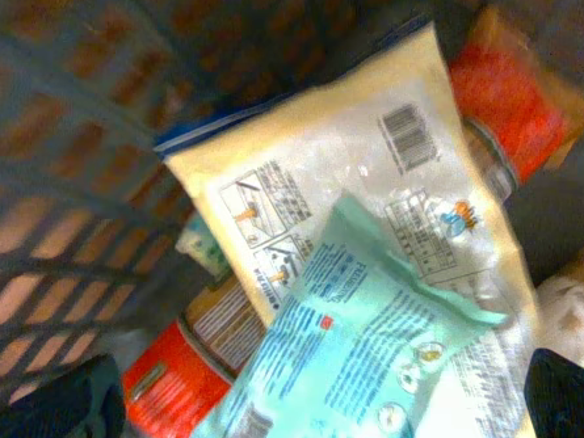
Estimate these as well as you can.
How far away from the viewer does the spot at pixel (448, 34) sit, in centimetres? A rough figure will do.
Around 25 cm.

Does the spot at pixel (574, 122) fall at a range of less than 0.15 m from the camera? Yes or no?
No.

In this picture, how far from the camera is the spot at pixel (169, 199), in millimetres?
Around 236 mm.

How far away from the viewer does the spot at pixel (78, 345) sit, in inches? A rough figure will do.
Around 10 in.

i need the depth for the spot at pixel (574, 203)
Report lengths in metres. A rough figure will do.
Around 0.23 m.

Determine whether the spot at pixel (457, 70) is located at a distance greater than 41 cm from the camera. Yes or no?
No.

